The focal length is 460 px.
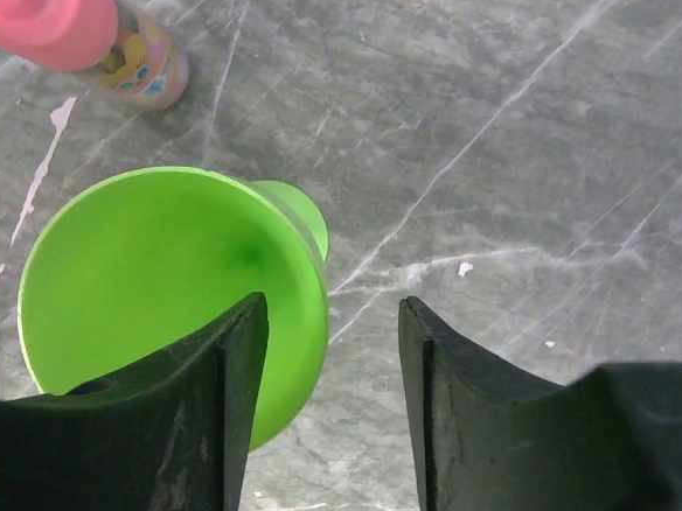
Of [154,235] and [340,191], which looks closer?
[154,235]

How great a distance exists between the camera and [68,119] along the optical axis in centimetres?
27.5

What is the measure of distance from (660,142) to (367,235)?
0.190 m

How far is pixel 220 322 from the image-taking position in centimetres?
11.4

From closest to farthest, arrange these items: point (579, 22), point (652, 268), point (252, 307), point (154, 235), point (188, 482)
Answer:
point (188, 482), point (252, 307), point (154, 235), point (579, 22), point (652, 268)

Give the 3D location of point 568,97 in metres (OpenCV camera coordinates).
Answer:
(0.138, -0.096, 0.272)

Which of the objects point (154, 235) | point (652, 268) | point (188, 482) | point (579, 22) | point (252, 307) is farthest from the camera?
point (652, 268)

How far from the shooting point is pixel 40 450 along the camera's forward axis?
0.043m

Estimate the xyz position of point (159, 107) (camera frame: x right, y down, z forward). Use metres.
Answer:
(-0.104, -0.085, 0.262)

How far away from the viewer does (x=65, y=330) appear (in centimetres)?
13.3

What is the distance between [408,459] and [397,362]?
0.225 feet

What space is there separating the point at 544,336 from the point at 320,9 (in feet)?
0.806

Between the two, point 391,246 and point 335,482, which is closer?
point 391,246

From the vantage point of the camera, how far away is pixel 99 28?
0.170 meters

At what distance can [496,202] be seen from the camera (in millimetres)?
282

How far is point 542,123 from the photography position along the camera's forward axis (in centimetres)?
27.5

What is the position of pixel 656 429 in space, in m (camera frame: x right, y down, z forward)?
(0.025, 0.014, 0.035)

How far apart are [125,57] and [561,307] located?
280 mm

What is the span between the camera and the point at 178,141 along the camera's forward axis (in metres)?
0.277

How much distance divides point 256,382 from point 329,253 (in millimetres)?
163

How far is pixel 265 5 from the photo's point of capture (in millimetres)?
265

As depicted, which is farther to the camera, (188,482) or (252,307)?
(252,307)

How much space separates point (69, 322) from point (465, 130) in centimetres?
23.0
